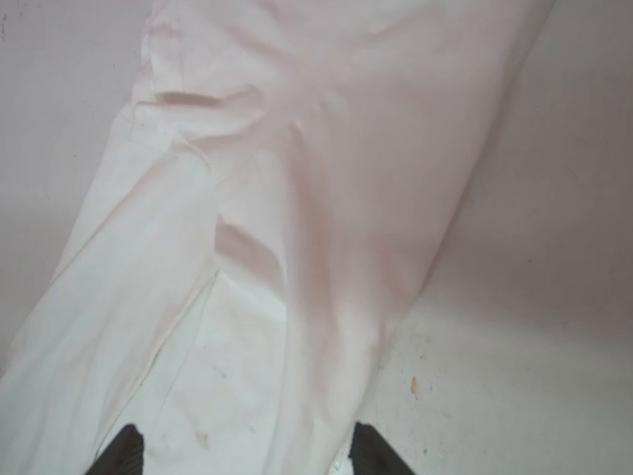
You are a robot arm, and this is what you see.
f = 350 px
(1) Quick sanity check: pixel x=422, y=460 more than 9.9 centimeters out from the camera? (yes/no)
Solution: Yes
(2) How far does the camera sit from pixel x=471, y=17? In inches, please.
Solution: Approximately 7.5 inches
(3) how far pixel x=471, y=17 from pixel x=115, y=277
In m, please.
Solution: Approximately 0.251 meters
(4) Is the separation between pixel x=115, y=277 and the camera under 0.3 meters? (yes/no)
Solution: Yes
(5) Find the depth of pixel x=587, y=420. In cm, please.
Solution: Approximately 16.8 centimeters
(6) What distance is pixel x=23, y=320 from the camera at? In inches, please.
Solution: Approximately 9.5 inches
